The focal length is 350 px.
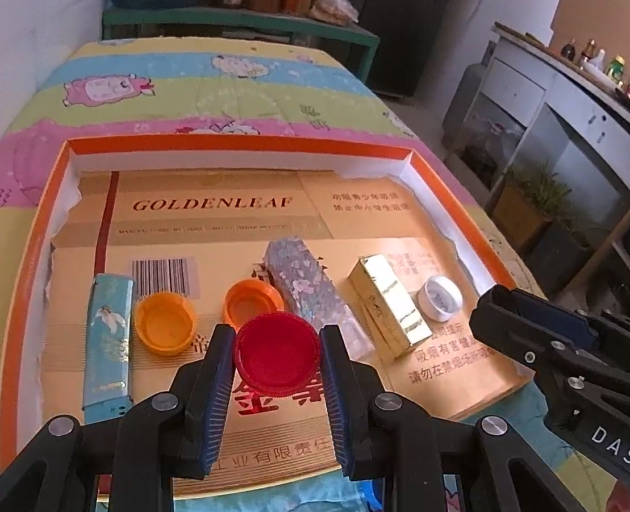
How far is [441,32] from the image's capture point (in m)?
1.88

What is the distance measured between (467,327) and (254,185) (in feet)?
0.61

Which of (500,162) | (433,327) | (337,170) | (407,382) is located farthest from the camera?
(500,162)

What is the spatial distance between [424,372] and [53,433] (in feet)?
0.61

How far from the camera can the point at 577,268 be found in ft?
3.21

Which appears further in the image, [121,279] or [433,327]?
[433,327]

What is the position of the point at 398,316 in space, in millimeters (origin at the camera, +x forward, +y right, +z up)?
(189, 47, -33)

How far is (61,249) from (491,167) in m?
1.57

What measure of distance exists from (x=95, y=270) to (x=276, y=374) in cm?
12.1

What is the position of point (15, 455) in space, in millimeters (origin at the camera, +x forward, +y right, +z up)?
(81, -112, -80)

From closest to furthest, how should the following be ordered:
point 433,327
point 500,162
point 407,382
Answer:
point 407,382 → point 433,327 → point 500,162

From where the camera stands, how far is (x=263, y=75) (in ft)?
1.48

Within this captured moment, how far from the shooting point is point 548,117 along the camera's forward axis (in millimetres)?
1049

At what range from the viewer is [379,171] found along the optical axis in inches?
12.39

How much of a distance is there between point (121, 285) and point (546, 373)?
19.6cm

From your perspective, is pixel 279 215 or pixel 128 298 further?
pixel 279 215

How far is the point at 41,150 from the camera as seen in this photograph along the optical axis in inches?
8.86

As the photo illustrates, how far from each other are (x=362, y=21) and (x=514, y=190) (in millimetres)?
1264

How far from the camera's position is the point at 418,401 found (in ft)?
0.58

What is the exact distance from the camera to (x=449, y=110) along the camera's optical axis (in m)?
1.71

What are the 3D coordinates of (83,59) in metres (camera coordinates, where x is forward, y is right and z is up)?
(0.392, -0.351, 0.304)

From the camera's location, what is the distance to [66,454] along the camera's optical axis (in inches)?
2.04

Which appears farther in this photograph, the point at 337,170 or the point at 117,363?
the point at 337,170
